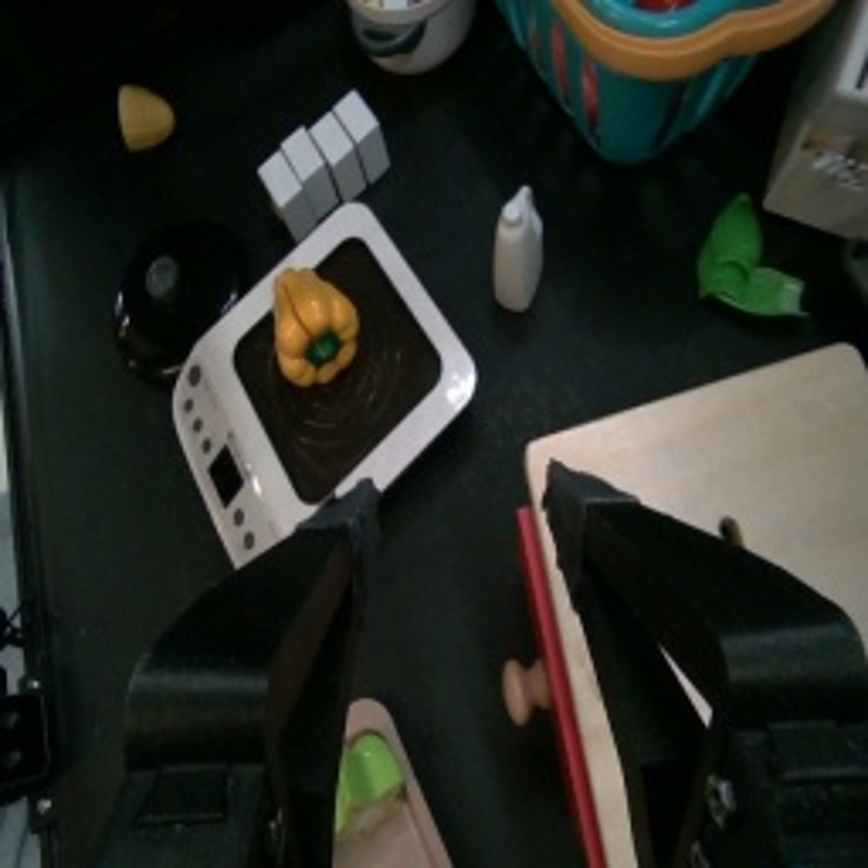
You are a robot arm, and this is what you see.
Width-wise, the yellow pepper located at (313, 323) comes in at 5 cm.
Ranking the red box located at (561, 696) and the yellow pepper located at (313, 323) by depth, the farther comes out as the yellow pepper.
